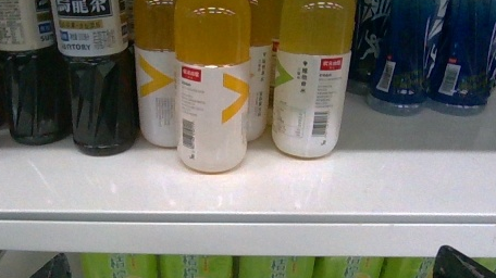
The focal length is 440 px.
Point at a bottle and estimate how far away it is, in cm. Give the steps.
Pixel: (212, 10)
Edge pixels: (178, 59), (249, 59)
Span in pixels = 249 − 178 = 71 px
True span ≈ 5.7 cm
Depth = focal length × true span ÷ span in pixels = 440 × 5.7 ÷ 71 = 35.3 cm
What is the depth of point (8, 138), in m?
0.460
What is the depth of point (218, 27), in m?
0.333
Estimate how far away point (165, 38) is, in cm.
38.2
